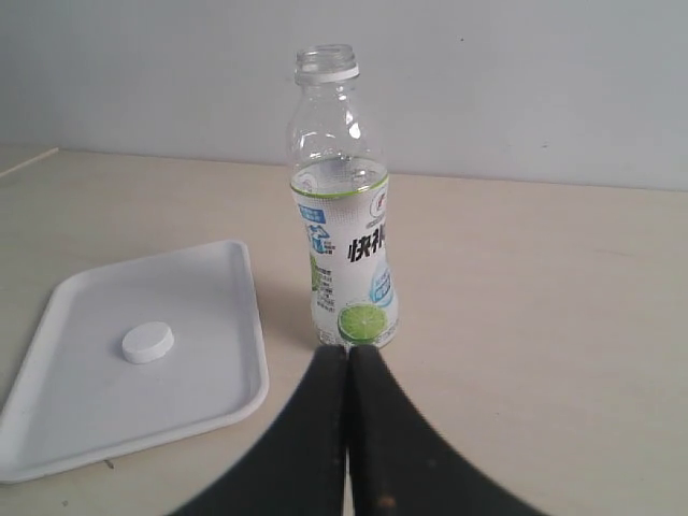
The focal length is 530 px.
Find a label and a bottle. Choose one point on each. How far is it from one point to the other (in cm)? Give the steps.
Label: at (355, 306), depth ≈ 40.0 cm
Bottle: at (340, 180), depth ≈ 35.5 cm
Gap in the image plane ≈ 9.2 cm
Depth gap = 40.0 - 35.5 = 4.5 cm
Distance = √(gap in the image plane² + depth gap²) = √(9.2² + 4.5²) = 10.2 cm
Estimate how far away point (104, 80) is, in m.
0.875
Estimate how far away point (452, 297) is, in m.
0.473
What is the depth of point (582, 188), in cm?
62.7
